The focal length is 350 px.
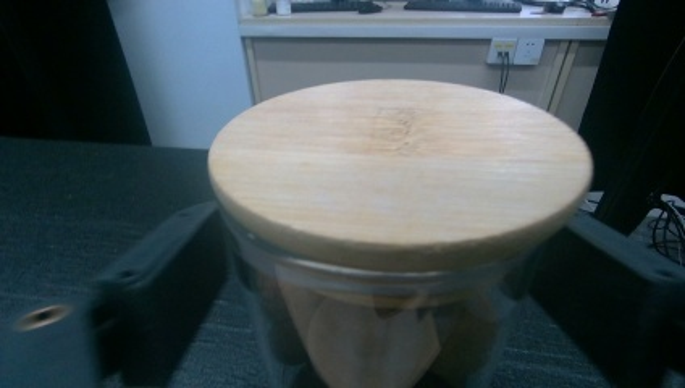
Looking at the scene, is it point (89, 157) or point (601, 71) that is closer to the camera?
point (89, 157)

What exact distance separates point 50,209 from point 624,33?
130.6 cm

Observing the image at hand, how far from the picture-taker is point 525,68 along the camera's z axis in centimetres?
129.8

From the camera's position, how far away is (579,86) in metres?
1.30

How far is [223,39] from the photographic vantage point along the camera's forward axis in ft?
4.67

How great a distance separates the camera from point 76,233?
200 mm

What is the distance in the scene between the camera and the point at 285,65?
1459 millimetres

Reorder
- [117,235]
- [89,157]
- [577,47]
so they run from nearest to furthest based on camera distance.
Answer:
[117,235]
[89,157]
[577,47]

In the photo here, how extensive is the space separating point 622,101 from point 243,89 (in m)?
1.38

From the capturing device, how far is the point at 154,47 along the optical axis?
1462mm

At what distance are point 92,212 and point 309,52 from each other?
4.371ft

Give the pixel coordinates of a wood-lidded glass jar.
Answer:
[388, 243]

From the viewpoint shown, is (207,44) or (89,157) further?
(207,44)

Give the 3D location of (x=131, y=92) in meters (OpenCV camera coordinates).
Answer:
(-0.827, -0.396, 1.372)

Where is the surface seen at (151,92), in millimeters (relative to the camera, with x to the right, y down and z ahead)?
(-860, -454, 1574)

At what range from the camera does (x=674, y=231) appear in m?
1.30

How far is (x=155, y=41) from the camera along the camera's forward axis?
1.45 meters

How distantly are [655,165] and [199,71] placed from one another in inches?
66.79
